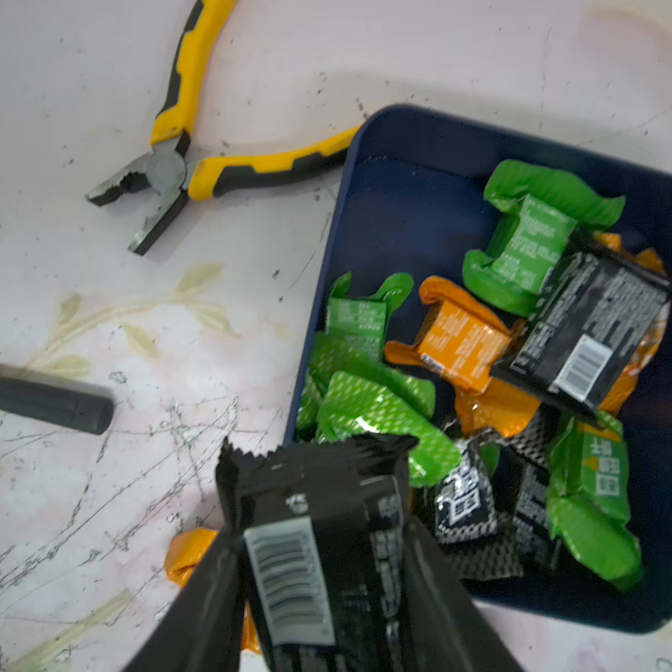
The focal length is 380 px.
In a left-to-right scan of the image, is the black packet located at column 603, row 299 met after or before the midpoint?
after
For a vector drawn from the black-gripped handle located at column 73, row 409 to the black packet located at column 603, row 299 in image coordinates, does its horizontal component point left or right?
right
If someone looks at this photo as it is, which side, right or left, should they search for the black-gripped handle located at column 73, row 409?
left
